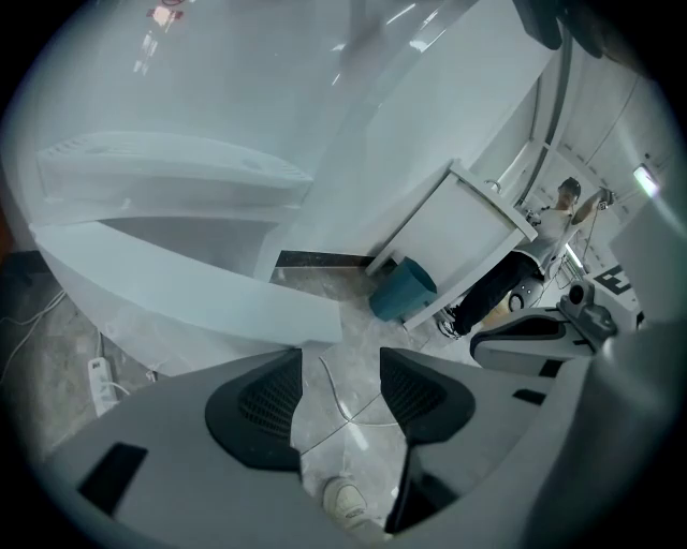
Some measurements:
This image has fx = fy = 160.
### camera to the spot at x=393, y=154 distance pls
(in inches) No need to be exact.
Roughly 19 in.

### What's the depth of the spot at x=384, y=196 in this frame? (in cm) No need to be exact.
That's 64 cm.

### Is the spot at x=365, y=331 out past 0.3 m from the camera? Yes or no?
yes

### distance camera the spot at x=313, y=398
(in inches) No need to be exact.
Close to 15 in.

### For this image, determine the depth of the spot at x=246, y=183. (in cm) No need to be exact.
It's 10 cm away.

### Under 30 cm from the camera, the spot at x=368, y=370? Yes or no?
no

